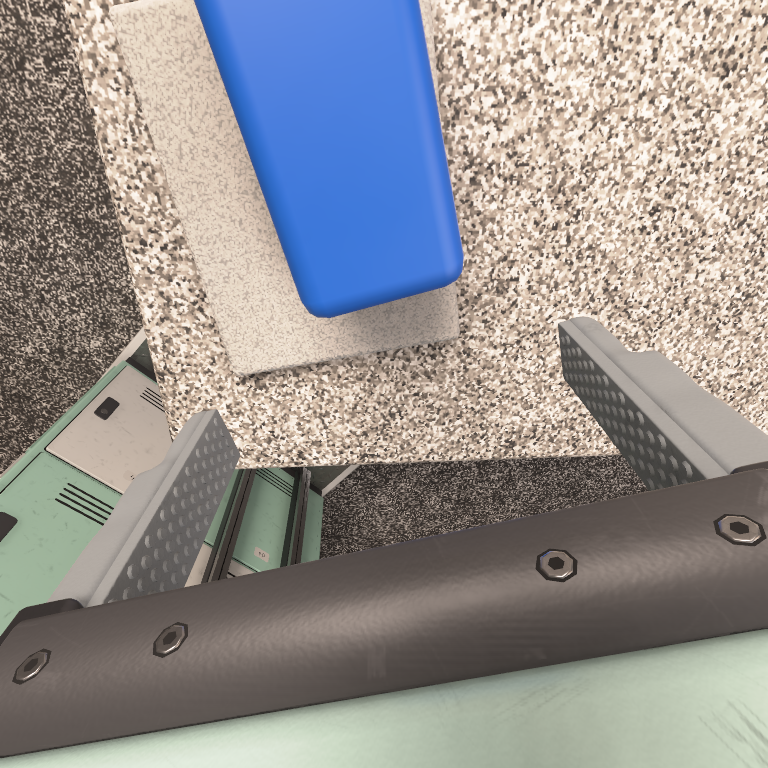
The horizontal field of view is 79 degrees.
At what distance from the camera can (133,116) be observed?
0.32 metres

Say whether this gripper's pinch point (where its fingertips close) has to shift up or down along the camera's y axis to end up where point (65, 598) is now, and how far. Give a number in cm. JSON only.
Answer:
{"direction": "down", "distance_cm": 4.0}

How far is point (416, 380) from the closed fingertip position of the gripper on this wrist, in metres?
0.28

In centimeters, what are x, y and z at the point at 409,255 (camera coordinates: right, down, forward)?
(1.4, -7.1, 25.7)

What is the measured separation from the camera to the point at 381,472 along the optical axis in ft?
4.53

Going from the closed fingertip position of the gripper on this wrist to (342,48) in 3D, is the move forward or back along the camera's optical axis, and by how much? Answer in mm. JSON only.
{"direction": "forward", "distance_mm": 59}

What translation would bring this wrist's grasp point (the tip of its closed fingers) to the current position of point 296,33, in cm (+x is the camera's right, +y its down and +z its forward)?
(-4.0, -15.9, 5.6)

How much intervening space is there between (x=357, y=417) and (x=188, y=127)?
265mm

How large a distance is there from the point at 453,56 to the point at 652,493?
0.35 meters

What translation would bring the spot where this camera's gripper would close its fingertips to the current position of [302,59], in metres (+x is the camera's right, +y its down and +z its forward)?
(-0.038, -0.151, 0.060)

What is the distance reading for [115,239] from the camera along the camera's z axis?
40.72 inches

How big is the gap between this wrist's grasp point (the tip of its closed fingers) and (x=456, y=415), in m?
0.31

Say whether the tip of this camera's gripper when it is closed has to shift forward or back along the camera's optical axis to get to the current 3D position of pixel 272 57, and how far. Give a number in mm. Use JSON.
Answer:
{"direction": "forward", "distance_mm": 59}

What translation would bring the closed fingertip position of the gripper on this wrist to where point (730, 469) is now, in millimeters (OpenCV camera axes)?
(55, 11, -76)

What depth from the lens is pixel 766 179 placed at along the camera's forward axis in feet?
1.21

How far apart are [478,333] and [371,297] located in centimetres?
17.1

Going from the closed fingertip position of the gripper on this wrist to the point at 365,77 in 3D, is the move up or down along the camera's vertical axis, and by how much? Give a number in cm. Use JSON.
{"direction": "up", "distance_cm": 14.5}

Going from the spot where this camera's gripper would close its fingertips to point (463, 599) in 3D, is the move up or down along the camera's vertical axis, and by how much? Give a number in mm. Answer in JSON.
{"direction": "down", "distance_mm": 23}

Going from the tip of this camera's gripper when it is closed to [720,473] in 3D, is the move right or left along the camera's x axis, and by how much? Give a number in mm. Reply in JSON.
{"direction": "right", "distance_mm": 54}

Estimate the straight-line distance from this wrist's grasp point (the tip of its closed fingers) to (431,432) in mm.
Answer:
312
